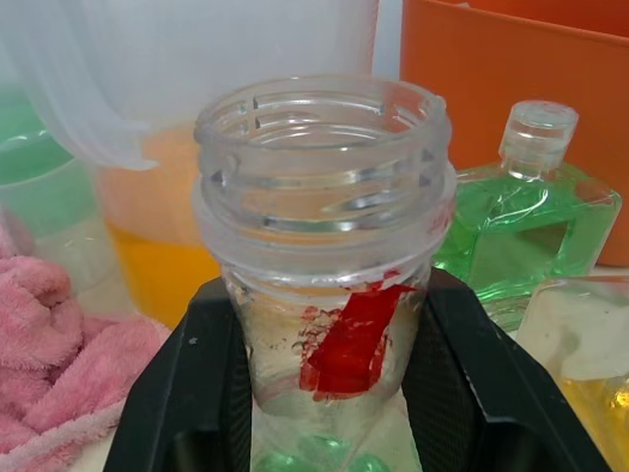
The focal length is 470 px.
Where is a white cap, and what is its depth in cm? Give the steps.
Location: (540, 127)
Edge pixels: (529, 165), (548, 101)
Apparent span = √((548 - 529)² + (165 - 101)²) = 67 px
Physical span ≈ 3.4 cm
Distance from the camera = focal length × physical span / apparent span = 470 × 3.4 / 67 = 23.9 cm
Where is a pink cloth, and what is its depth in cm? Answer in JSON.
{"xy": [10, 379], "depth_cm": 23.8}
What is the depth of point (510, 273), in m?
0.24
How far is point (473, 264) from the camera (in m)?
0.24
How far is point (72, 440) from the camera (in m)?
0.21
